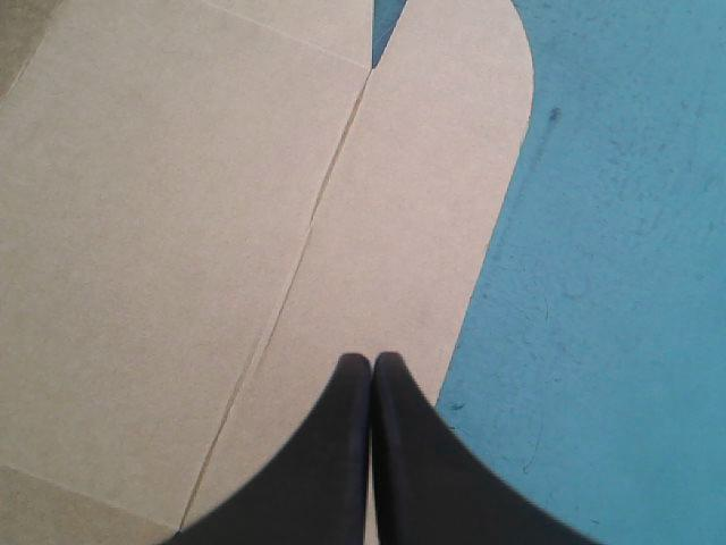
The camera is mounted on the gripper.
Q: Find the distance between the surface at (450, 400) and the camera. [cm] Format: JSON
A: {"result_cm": 30.0}
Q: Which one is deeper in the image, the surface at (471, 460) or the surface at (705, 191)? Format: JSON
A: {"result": "surface at (705, 191)"}
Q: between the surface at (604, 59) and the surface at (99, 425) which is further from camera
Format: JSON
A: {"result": "surface at (604, 59)"}
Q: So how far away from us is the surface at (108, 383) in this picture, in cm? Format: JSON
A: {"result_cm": 29.0}
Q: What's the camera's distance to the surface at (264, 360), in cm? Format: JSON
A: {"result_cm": 29.8}
